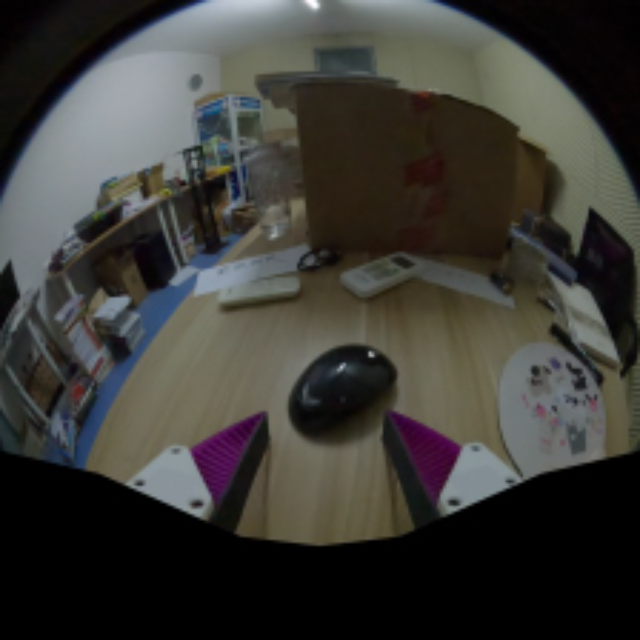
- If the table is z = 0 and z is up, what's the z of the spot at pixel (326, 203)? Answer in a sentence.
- Its height is 9.7cm.
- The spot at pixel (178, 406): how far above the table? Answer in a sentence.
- Its height is 0.0cm.
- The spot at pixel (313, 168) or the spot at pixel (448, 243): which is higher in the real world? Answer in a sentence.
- It's the spot at pixel (313, 168).
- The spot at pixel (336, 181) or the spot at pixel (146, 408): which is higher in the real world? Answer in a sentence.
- The spot at pixel (336, 181) is higher.
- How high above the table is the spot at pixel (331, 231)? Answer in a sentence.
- Its height is 4.5cm.
